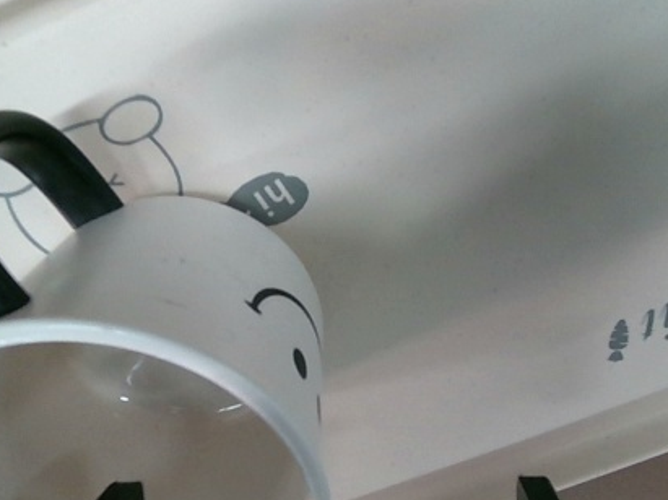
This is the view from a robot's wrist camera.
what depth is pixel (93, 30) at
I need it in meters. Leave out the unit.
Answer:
0.176
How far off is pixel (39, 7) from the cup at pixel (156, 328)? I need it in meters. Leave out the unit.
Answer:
0.108
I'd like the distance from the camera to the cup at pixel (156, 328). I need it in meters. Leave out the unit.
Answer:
0.119
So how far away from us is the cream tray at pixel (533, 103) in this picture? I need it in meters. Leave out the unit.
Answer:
0.185
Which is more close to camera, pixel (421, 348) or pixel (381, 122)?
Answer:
pixel (381, 122)
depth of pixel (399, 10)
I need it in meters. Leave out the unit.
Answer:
0.174
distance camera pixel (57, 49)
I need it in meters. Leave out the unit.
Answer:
0.178
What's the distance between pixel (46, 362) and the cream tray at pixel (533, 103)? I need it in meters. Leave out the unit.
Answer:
0.162
